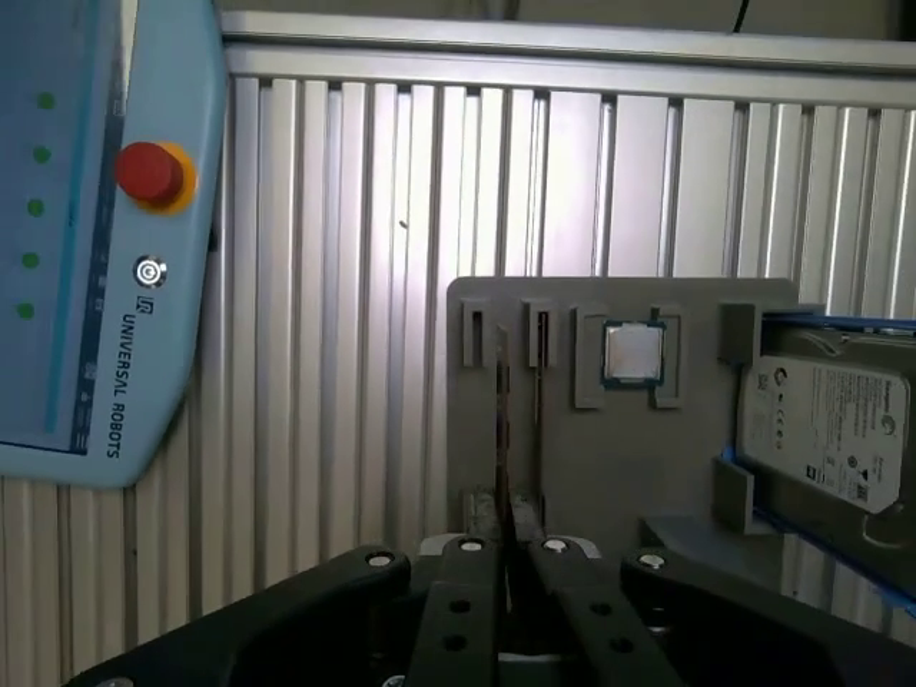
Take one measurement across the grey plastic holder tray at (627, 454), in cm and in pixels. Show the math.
Physical size ≈ 16.2 cm
Edges: (619, 550), (622, 279)
Apparent size = √((622 - 619)² + (550 - 279)²) = 271 px
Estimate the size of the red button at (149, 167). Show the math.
Physical size ≈ 2.9 cm
Edges: (149, 143), (149, 203)
Apparent size = 203 - 143 = 60 px
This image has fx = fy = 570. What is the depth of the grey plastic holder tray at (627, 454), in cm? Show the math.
Distance = focal length × physical size / apparent size = 570 × 16.2 / 271 = 34.1 cm
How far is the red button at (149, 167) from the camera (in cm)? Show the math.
Distance = focal length × physical size / apparent size = 570 × 2.9 / 60 = 27.6 cm
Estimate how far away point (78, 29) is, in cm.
28.7
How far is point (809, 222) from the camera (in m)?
0.334
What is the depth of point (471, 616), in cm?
9.0
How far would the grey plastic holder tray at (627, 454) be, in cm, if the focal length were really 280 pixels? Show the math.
Distance = focal length × physical size / apparent size = 280 × 16.2 / 271 = 16.7 cm
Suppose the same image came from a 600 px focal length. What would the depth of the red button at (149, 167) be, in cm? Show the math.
Distance = focal length × physical size / apparent size = 600 × 2.9 / 60 = 29.0 cm
